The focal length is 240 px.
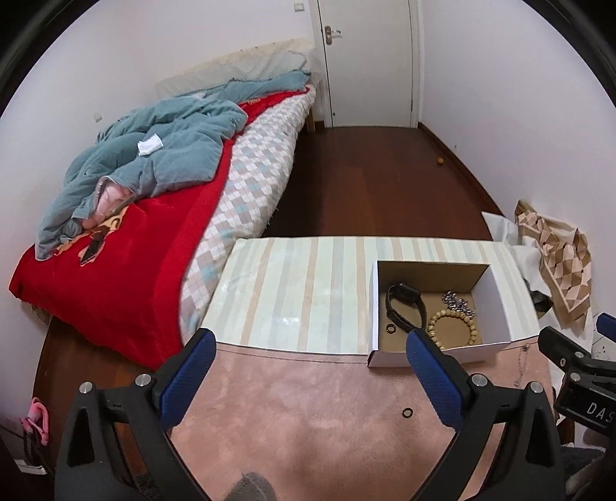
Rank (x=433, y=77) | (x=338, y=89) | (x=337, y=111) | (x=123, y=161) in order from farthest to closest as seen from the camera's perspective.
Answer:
1. (x=337, y=111)
2. (x=338, y=89)
3. (x=433, y=77)
4. (x=123, y=161)

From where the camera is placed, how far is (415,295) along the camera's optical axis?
0.983 feet

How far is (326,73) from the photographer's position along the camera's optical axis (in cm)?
160.6

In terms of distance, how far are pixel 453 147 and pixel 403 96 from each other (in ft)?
2.635

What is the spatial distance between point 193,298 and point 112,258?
0.852ft

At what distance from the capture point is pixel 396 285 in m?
0.309

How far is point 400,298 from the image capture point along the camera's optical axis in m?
0.329

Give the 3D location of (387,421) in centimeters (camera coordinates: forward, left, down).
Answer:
(22.4, -9.3, 19.2)

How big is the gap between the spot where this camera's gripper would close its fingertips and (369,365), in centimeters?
18.5

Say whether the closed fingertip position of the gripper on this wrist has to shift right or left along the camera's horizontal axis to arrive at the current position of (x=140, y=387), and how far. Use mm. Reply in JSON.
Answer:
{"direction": "left", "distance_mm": 58}

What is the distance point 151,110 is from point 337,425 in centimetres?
115.2

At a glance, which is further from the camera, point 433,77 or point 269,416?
point 433,77

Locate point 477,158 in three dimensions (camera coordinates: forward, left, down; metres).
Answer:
(1.094, -1.050, -0.639)

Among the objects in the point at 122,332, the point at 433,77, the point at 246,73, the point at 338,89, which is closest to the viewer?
the point at 122,332

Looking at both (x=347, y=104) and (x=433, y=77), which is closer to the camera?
(x=433, y=77)

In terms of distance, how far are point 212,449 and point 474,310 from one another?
0.421 m

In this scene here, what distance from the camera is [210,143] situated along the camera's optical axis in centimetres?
57.4

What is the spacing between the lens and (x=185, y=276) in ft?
1.149

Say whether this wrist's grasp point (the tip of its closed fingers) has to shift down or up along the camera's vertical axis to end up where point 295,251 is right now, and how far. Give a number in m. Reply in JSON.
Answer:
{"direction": "up", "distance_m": 0.053}

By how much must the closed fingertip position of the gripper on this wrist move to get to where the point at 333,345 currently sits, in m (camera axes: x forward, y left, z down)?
(0.169, -0.032, 0.076)

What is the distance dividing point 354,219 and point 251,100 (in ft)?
3.629

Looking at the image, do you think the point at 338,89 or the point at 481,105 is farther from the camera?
the point at 338,89

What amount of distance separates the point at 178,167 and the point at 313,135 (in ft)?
5.659

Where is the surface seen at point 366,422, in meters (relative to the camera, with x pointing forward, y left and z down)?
(0.228, -0.067, 0.191)

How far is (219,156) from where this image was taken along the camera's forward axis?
0.584 m

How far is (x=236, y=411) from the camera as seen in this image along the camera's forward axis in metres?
0.249

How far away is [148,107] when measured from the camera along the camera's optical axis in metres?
0.663
